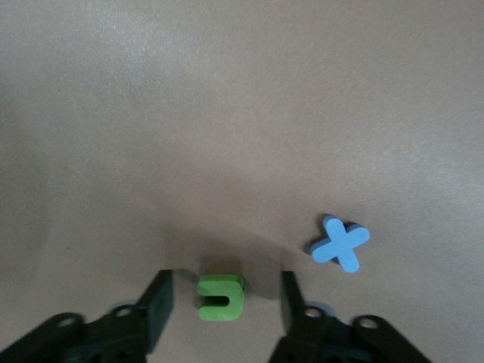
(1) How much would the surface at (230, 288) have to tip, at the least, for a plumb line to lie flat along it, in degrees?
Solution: 88
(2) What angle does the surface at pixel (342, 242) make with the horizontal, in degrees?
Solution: 0
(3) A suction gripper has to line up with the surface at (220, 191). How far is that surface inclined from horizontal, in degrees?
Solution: 0
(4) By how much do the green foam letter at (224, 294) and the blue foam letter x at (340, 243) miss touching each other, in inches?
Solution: 1.5
